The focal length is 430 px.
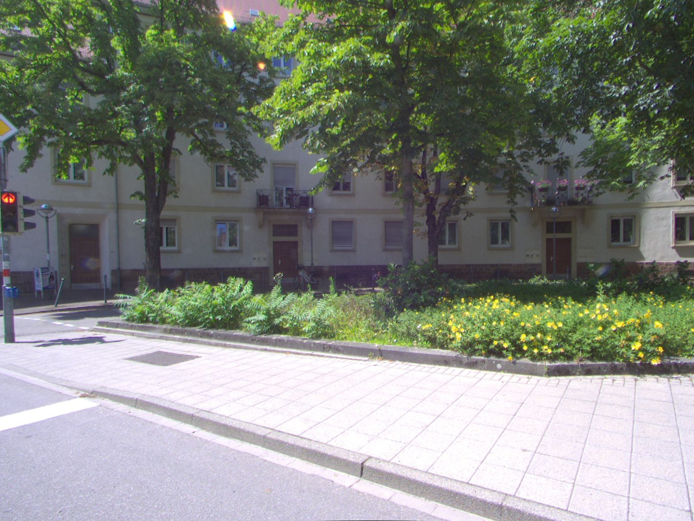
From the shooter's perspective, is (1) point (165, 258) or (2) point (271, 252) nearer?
(1) point (165, 258)

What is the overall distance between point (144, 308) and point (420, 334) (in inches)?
263

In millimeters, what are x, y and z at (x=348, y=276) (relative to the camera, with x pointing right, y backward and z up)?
(131, -24058, -854)

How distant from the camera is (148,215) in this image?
18.4m

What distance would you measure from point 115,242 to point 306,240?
928 centimetres

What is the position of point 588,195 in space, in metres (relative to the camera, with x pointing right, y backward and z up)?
(13.22, -22.67, 3.43)

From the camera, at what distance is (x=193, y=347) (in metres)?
7.76

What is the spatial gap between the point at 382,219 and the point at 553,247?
9730mm

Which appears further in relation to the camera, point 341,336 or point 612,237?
point 612,237

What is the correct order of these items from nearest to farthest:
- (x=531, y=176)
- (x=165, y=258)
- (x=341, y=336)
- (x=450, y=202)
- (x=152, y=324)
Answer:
(x=341, y=336) → (x=152, y=324) → (x=450, y=202) → (x=165, y=258) → (x=531, y=176)

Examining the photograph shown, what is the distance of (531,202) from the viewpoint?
23.5m

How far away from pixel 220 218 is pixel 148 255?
197 inches

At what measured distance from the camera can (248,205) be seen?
2318 centimetres

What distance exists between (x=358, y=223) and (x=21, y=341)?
672 inches

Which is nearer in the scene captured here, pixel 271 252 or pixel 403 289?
pixel 403 289

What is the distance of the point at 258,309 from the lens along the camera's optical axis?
7.80 metres

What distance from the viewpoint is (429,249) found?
20899 millimetres

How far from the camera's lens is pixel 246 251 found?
75.9ft

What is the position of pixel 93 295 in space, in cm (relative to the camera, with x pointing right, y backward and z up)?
(-1060, -1843, -144)

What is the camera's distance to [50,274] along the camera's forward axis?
1794cm

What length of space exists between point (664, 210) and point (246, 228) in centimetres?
2202

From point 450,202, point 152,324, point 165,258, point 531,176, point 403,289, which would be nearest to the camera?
point 403,289

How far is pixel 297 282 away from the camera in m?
21.1
